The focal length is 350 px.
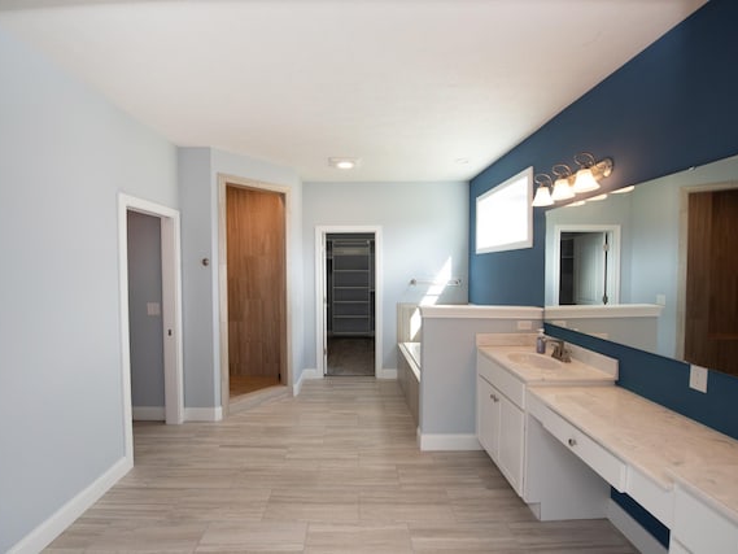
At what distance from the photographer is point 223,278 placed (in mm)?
3422

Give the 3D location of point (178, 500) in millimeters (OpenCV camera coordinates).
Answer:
(-1245, 1453, 2217)

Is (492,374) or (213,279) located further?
(213,279)

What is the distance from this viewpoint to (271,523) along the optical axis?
2028 millimetres

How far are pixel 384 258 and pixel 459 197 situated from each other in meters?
1.31

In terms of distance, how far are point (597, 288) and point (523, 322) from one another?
2.41 ft

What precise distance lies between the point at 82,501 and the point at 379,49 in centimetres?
313

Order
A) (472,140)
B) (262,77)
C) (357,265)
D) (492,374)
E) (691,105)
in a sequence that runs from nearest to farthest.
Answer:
(691,105) < (262,77) < (492,374) < (472,140) < (357,265)

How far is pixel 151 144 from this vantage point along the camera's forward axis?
2829mm

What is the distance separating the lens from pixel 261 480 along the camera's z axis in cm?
244

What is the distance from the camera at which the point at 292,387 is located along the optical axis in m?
4.03

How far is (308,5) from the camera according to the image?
1501mm

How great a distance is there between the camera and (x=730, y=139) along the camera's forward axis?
4.90ft

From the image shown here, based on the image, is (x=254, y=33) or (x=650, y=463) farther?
(x=254, y=33)

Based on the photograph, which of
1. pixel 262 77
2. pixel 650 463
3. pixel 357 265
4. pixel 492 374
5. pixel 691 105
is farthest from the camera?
pixel 357 265

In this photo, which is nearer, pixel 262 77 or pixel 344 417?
pixel 262 77

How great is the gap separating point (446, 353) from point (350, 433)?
1.16 meters

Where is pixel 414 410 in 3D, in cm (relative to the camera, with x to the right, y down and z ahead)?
(43, 129, 340)

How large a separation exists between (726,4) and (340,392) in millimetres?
4131

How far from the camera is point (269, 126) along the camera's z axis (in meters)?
2.80

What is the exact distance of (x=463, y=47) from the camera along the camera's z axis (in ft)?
5.92

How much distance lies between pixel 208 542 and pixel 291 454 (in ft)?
3.12

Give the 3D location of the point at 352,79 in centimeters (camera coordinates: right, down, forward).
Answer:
(-11, -118, 210)
